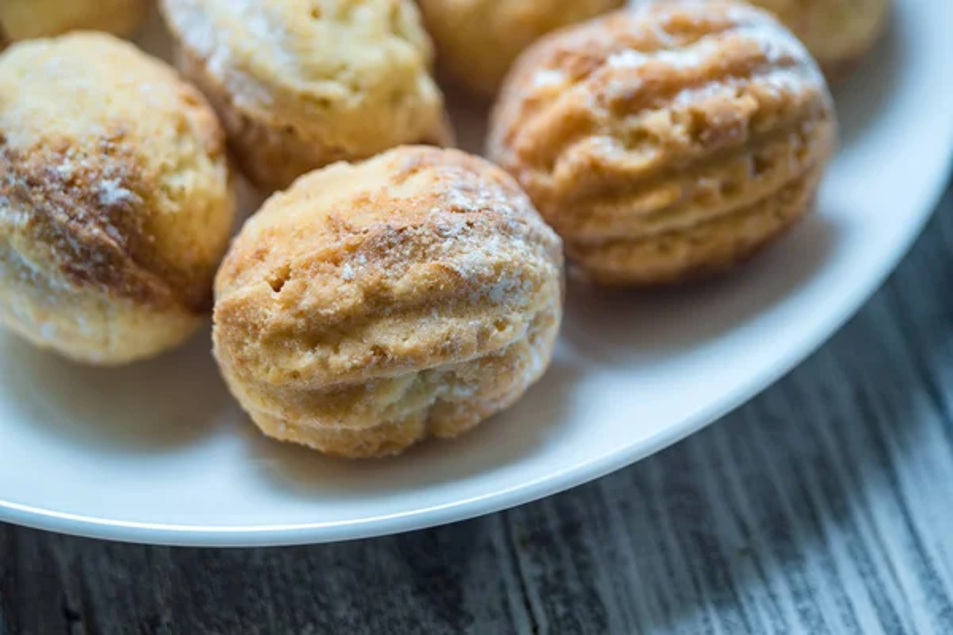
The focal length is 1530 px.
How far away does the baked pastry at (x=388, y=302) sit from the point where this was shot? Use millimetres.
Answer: about 171 mm
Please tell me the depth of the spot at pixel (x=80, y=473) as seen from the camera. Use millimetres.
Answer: about 182 mm
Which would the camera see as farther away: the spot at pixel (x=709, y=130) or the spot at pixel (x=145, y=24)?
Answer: the spot at pixel (x=145, y=24)
